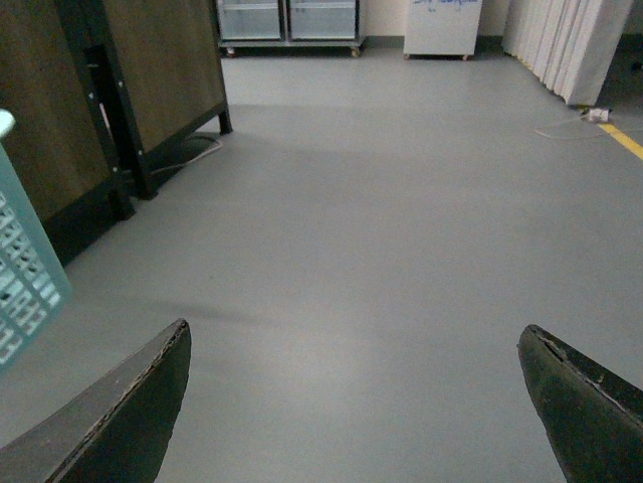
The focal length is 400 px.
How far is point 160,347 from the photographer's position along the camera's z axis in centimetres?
8.4

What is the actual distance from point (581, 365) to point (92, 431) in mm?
91

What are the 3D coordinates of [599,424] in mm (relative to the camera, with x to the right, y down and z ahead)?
(52, 33, 74)

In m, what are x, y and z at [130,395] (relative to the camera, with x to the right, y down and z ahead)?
(-0.035, 0.027, 0.072)

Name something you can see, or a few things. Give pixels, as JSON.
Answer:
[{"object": "white box", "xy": [443, 26]}, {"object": "smooth grey floor", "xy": [382, 231]}]

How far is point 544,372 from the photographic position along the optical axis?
8.9 cm

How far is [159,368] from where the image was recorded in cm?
8.1

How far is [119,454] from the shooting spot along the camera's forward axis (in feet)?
0.230

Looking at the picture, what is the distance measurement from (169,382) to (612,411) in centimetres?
8.6

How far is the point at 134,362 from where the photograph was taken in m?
0.080

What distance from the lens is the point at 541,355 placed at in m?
0.090

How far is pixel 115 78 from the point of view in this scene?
1.055m

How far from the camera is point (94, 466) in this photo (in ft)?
0.210

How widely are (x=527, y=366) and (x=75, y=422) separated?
9.5 centimetres
